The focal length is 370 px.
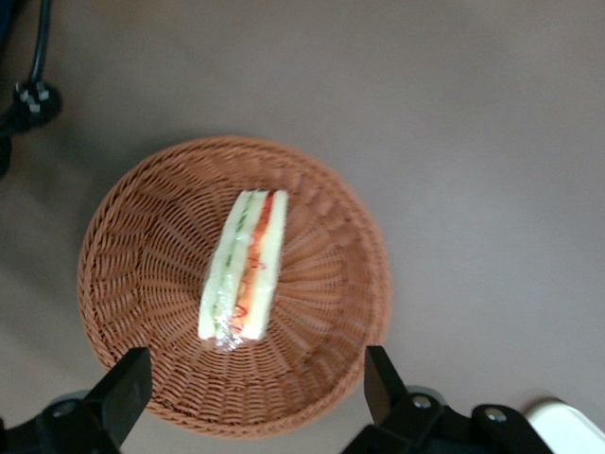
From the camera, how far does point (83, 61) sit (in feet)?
1.196

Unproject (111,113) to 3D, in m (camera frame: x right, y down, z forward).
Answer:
(-0.198, -0.120, 0.371)

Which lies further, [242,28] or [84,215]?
[84,215]

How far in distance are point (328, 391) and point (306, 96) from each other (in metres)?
0.295

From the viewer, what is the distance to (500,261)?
39.3cm

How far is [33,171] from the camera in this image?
0.379 meters

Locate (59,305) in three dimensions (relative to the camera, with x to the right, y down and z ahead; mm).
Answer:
(-270, 80, 400)

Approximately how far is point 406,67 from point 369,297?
23.2cm

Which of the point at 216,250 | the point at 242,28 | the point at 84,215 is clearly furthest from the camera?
the point at 84,215

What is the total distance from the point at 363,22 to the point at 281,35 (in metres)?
0.082

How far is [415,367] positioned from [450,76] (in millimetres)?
312

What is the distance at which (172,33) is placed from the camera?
361 mm

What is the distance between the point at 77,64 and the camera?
0.365 metres

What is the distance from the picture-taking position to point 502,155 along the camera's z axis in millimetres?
377

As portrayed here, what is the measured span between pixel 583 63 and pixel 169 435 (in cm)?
59.5

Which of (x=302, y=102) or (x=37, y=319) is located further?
(x=37, y=319)

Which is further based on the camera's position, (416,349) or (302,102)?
(416,349)

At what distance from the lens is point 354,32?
361mm

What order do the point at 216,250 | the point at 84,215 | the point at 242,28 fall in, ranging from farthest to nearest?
the point at 84,215
the point at 242,28
the point at 216,250

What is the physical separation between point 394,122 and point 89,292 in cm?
34.1

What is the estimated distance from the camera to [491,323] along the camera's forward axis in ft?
1.320

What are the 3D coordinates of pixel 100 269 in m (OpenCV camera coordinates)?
(-0.198, 0.036, 0.353)

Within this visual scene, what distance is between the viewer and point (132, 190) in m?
0.338
